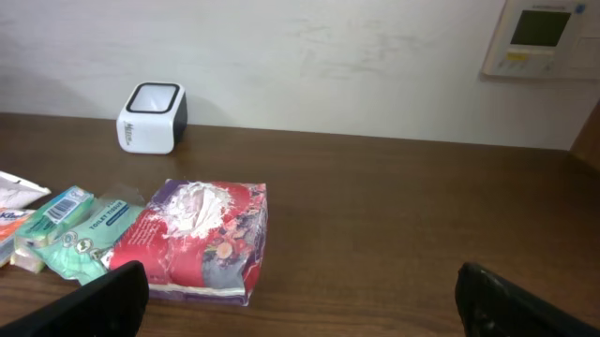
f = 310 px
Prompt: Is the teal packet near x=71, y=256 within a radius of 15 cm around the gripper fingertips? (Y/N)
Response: N.

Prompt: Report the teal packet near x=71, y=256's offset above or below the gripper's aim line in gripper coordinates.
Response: 10.7 cm down.

